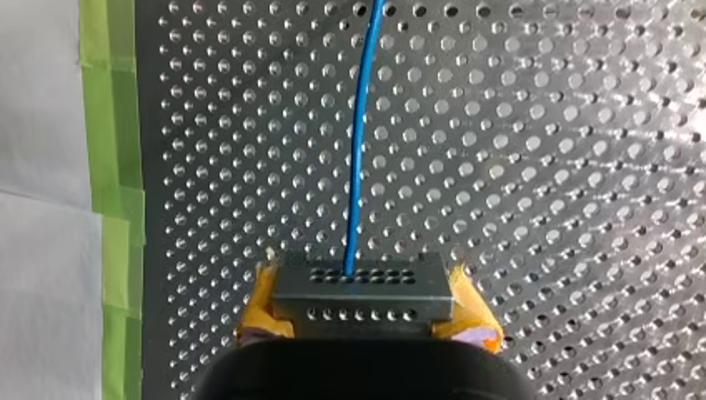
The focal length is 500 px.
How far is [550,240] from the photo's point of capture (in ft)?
1.099

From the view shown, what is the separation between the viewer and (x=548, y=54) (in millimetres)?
311

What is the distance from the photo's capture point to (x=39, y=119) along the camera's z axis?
1.381 feet

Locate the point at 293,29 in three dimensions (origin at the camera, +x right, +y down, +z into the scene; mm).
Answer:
(-43, -128, 349)

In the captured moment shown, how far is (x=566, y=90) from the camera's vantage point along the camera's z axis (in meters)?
0.313

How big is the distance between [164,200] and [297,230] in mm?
114

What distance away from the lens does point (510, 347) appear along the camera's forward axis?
14.07 inches

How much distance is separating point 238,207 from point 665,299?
30.3 cm

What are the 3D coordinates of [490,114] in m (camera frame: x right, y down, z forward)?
(0.088, -0.065, 0.327)

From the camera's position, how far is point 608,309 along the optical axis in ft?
1.096

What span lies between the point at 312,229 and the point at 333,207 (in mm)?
25

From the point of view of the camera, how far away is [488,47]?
1.047 ft

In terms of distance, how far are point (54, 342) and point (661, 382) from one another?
511mm

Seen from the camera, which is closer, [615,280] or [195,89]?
[615,280]

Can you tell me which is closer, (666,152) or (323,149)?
(666,152)

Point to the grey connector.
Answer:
(362, 292)

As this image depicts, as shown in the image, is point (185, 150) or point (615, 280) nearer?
point (615, 280)

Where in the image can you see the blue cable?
(358, 167)

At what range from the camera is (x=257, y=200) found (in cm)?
38.3
